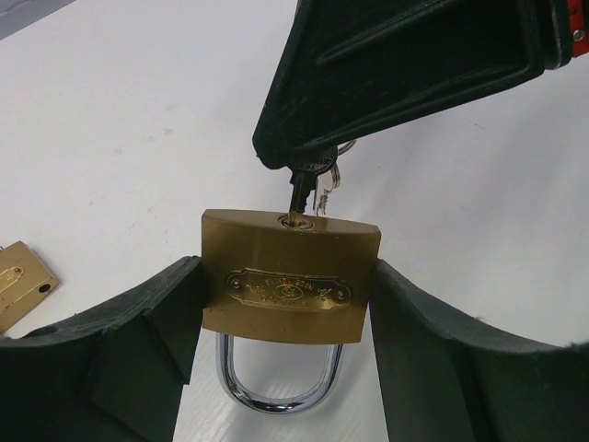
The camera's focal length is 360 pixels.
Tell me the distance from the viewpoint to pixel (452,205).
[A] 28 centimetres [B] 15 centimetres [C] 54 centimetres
[A] 28 centimetres
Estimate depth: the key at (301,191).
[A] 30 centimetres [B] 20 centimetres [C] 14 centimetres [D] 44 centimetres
[C] 14 centimetres
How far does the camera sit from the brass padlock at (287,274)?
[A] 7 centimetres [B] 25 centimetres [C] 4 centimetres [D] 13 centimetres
[D] 13 centimetres
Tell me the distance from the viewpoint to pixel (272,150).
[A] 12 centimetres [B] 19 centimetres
[A] 12 centimetres
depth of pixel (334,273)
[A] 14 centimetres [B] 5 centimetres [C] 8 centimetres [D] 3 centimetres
[A] 14 centimetres
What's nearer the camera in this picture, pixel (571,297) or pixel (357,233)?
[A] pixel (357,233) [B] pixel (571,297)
[A] pixel (357,233)
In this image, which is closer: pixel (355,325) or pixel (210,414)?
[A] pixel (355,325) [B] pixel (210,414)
[A] pixel (355,325)
